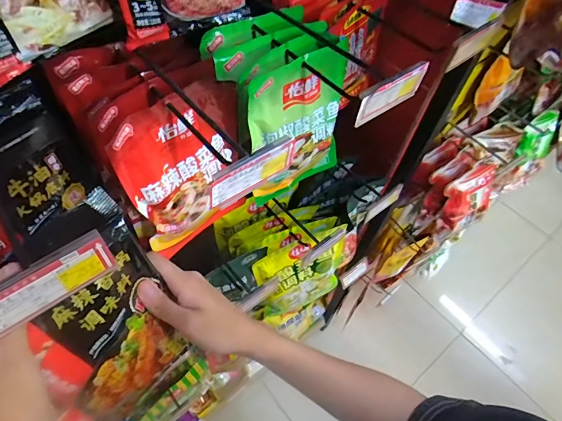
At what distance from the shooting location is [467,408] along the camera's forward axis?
40.9 centimetres

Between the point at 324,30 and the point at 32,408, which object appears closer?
the point at 32,408

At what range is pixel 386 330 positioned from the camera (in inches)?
61.80

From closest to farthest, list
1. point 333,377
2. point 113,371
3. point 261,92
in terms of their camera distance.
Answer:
point 113,371 < point 333,377 < point 261,92

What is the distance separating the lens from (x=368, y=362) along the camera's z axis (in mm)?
1634

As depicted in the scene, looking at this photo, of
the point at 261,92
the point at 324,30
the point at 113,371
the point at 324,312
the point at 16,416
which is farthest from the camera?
the point at 324,312

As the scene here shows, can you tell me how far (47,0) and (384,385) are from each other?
527 millimetres

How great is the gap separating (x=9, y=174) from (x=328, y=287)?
694 mm

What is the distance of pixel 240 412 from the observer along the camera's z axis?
4.500ft

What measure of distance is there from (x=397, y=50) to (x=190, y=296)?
1.902 ft

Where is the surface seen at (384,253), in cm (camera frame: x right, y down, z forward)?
(30.6, 12.9, 112.0)

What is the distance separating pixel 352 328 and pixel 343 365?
46.19 inches

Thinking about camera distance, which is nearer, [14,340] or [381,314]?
[14,340]

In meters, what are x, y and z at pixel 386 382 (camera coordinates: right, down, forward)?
(0.122, 0.201, 0.441)

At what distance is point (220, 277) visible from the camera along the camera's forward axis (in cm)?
68.0

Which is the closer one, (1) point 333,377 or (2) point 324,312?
(1) point 333,377

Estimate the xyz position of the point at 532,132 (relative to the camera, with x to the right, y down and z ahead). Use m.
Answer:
(0.571, -0.178, 0.878)

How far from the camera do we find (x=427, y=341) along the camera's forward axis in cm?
161.2

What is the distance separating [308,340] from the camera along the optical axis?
1572 mm

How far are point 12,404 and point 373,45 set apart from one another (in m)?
0.72

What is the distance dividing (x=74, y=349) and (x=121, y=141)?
0.22 metres

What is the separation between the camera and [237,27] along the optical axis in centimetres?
52.7

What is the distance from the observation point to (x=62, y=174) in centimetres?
43.8
